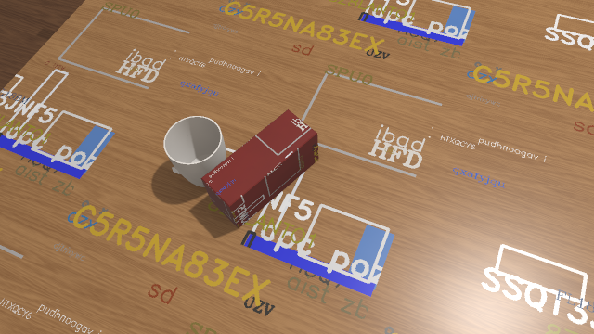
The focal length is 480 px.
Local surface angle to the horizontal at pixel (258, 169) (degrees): 0
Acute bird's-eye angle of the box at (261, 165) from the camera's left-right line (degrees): 44
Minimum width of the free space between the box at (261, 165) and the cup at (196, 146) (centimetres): 0.5
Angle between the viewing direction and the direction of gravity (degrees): 31
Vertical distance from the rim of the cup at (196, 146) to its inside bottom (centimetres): 5.2
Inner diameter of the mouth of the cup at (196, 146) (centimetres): 4.9
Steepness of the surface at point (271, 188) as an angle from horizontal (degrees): 90
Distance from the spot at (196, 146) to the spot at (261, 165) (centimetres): 8.6
